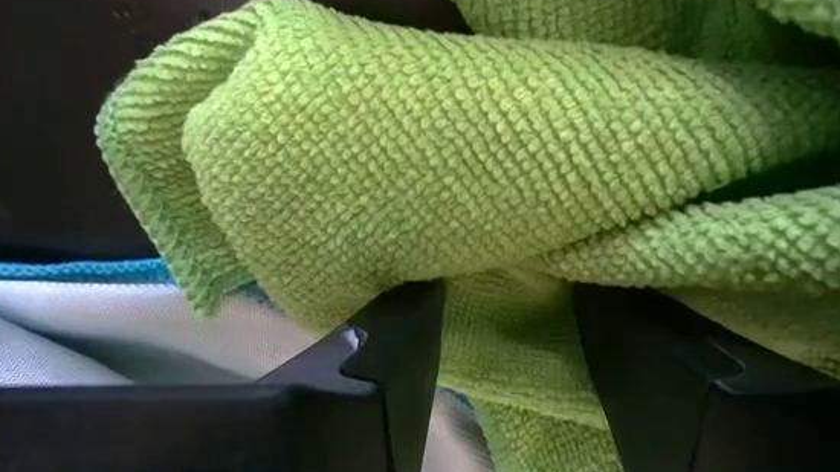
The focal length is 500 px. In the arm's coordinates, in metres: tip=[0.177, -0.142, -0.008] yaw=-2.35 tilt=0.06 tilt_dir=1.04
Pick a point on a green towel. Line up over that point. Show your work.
Green towel: pixel (507, 295)
Spot straight below the gripper: (521, 285)
Gap right in the picture ≈ -0.003 m
Gap up in the picture ≈ 0.004 m
Picture right, in the arm's axes = (cos(yaw), sin(yaw)) = (cos(-2.35), sin(-2.35)) = (-0.703, -0.711)
Picture up, in the arm's axes = (-sin(yaw), cos(yaw)) = (0.711, -0.703)
Move = gap right · picture right + gap up · picture up = -0.003 · (-0.703, -0.711) + 0.004 · (0.711, -0.703) = (0.005, -0.001) m
New position = tip + move = (0.177, -0.142) + (0.005, -0.001) = (0.182, -0.143) m
Length of the move = √(0.005² + (-0.001)²) = 0.005 m
Lined up to begin with (within 0.02 m)? 0.005 < 0.02, so yes
